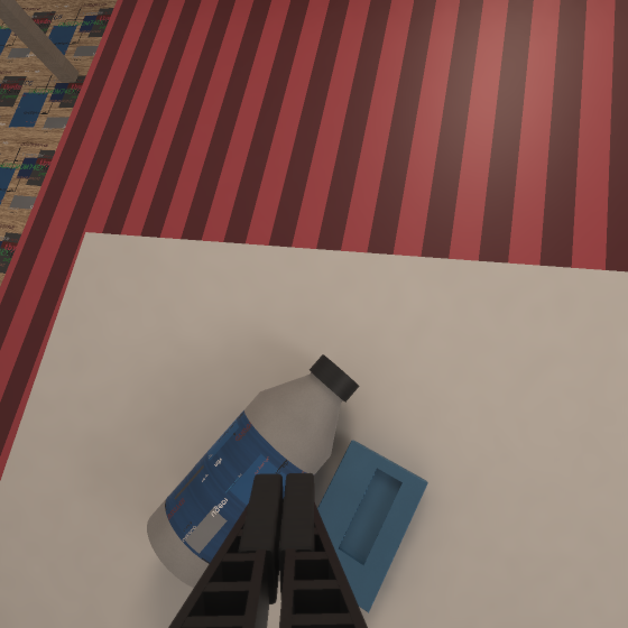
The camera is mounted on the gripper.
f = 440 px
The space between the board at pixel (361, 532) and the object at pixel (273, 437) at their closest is 0.8 centimetres.
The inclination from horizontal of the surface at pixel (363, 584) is 0 degrees.
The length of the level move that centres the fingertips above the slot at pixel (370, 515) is 2.6 centimetres.
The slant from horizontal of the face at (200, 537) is 16 degrees.
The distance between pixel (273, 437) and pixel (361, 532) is 8.0 centimetres.
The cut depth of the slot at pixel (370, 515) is 0.4 centimetres.
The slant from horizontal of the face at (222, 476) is 10 degrees.
